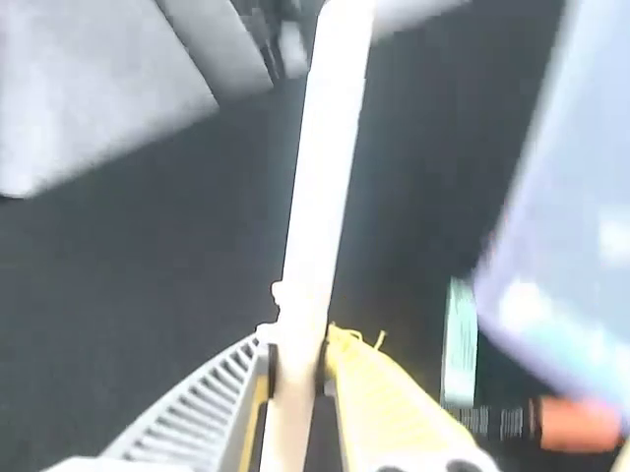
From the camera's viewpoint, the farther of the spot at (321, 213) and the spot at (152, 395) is the spot at (152, 395).
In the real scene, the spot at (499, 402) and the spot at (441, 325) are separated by 0.051m, point to point.
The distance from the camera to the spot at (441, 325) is 0.274m.
